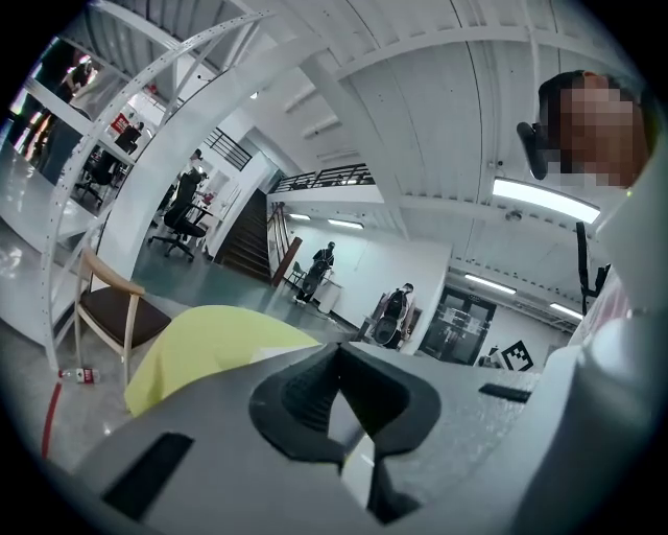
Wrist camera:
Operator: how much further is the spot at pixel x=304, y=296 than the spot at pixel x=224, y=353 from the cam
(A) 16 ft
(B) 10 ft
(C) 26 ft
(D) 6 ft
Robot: (B) 10 ft
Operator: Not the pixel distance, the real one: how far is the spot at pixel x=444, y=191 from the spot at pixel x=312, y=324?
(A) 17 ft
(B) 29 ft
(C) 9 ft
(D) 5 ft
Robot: (C) 9 ft
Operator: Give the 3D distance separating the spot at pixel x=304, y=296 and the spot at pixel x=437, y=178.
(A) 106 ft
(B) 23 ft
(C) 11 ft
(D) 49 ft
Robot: (C) 11 ft
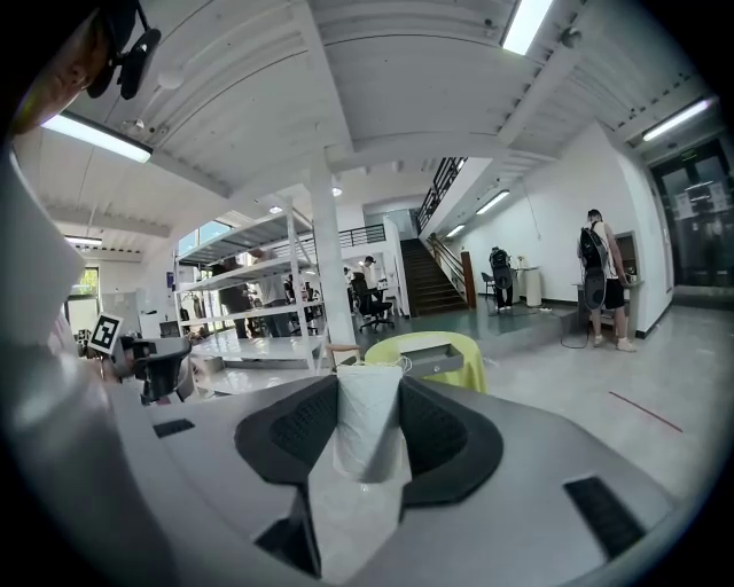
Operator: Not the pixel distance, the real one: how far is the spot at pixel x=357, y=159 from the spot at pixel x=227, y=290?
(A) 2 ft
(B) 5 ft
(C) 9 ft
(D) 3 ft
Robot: (C) 9 ft
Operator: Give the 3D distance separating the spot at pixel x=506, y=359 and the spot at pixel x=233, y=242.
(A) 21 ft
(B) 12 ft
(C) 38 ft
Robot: (B) 12 ft
